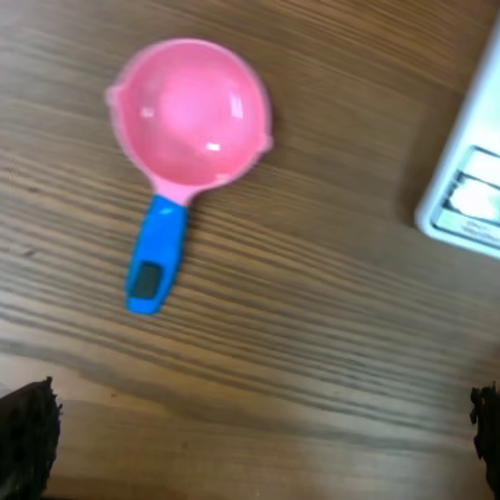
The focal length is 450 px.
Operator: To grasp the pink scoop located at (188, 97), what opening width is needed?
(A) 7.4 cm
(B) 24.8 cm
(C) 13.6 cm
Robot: (A)
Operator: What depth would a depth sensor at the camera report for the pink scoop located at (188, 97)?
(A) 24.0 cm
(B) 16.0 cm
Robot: (A)
